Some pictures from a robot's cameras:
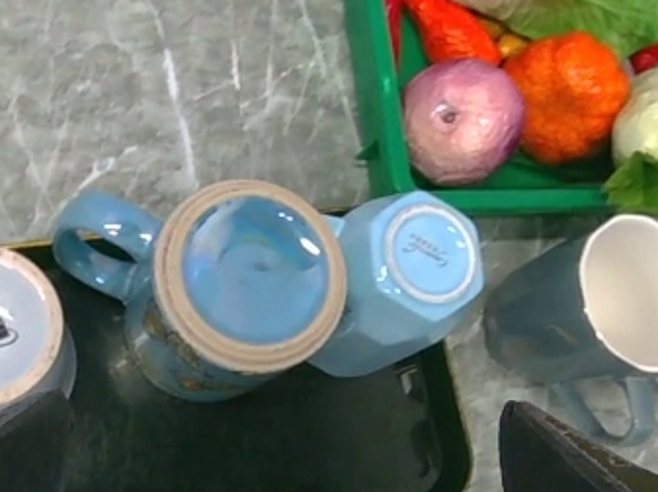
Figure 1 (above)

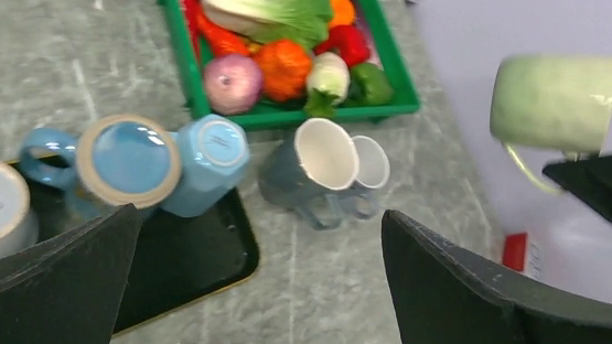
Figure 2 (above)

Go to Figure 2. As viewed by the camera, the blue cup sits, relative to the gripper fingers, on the left.
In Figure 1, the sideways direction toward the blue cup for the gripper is right.
